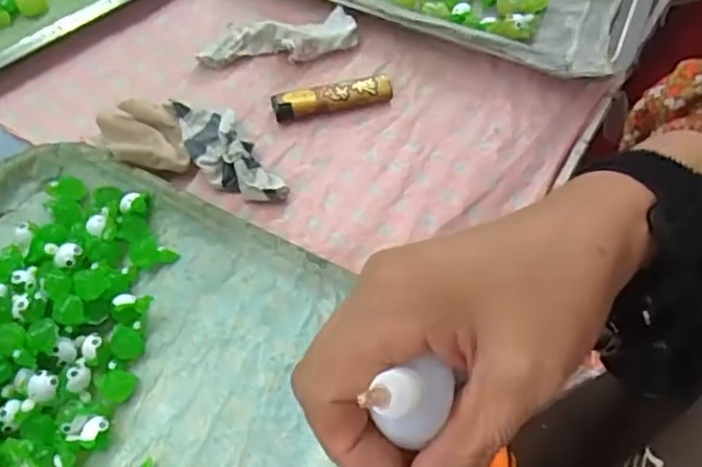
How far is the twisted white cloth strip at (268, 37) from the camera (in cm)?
45.1
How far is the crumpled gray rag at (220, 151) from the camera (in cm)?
39.9
